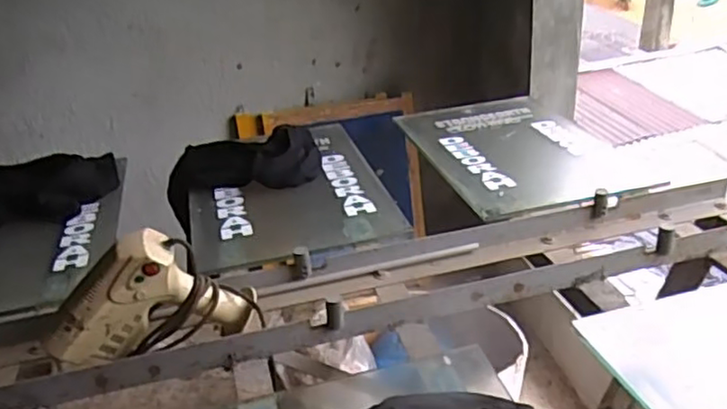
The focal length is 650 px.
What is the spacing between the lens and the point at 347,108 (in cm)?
262.7

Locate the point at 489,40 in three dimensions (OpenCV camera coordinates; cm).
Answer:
(46.3, -60.6, 239.9)

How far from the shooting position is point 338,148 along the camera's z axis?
171.3cm

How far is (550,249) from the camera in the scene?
120.0 centimetres

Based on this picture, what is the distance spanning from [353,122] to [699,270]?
1.504 m

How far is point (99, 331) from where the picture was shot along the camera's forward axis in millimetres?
960

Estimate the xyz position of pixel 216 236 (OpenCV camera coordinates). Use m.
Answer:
(-0.303, 0.066, 1.340)

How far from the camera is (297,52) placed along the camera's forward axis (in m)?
2.569

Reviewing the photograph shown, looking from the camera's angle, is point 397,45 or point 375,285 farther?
point 397,45

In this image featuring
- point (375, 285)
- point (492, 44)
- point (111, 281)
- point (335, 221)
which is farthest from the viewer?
point (492, 44)

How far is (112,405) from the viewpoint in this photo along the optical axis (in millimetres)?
2362

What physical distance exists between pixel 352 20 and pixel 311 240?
4.901 feet

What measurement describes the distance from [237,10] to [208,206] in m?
1.241

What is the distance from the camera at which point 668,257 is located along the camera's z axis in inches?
42.91

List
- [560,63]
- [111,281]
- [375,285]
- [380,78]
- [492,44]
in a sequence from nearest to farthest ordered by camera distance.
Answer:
[111,281] < [375,285] < [560,63] < [492,44] < [380,78]

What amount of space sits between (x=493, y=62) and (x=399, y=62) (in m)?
0.393

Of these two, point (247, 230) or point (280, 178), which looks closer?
point (247, 230)

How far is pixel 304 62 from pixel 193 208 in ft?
4.140

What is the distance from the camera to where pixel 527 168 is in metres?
1.485

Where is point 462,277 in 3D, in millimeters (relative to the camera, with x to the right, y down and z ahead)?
(180, 134, 1190)

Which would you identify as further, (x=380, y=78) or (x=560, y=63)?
(x=380, y=78)

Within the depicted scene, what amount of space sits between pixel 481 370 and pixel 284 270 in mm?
378

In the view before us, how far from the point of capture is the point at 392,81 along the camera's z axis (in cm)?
267.1
